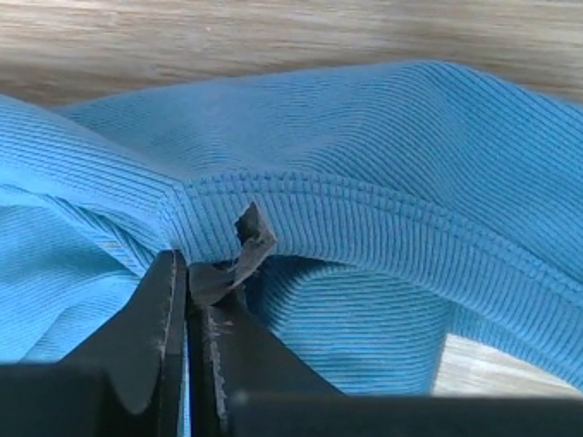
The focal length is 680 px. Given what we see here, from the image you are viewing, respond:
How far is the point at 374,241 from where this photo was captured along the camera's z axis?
0.17 m

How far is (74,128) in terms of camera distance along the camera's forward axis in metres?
0.21

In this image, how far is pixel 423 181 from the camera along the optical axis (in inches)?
7.28

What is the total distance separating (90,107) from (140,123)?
0.078 feet

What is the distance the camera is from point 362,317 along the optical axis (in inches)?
7.76

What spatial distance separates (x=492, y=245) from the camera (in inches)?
7.21

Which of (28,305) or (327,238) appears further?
(28,305)

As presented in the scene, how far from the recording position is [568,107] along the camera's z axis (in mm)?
183

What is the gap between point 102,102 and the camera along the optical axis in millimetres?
227

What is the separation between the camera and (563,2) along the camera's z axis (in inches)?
7.09

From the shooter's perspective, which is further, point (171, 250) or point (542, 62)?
point (542, 62)

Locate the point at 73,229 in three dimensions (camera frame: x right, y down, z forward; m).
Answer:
(-0.081, 0.004, 0.242)

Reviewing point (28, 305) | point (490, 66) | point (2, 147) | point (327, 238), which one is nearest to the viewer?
point (327, 238)

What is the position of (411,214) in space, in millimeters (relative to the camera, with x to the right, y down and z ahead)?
(30, -1, 177)

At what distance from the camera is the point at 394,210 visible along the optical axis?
0.17 m

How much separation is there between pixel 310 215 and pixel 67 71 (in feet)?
0.39

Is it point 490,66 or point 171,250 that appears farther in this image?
point 490,66

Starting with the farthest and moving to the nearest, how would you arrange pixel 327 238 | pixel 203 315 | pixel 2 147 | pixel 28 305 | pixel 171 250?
pixel 28 305
pixel 2 147
pixel 327 238
pixel 171 250
pixel 203 315

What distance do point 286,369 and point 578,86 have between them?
136 mm

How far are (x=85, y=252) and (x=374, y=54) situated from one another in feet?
0.41

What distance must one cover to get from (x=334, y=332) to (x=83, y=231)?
9.3 centimetres

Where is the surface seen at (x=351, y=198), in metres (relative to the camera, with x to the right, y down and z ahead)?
(0.015, -0.005, 0.172)

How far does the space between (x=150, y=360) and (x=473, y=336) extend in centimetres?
14.7
